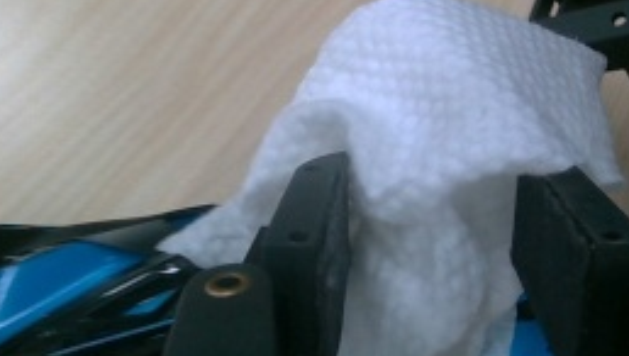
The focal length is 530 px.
How far is the white wet wipe at (x=440, y=152) from me, looking through this camera (millimeters)? Number only.
87

Is it the spot at pixel (x=218, y=32) or the spot at pixel (x=391, y=313) that's closer to the camera?
spot at pixel (x=391, y=313)

Tell me which of the spot at pixel (x=120, y=125) and the spot at pixel (x=391, y=193) sits nearer to the lens.
spot at pixel (x=391, y=193)

How big is the depth gap between the spot at pixel (x=157, y=71) and the spot at pixel (x=159, y=323) (millimeters)? Number only.
88

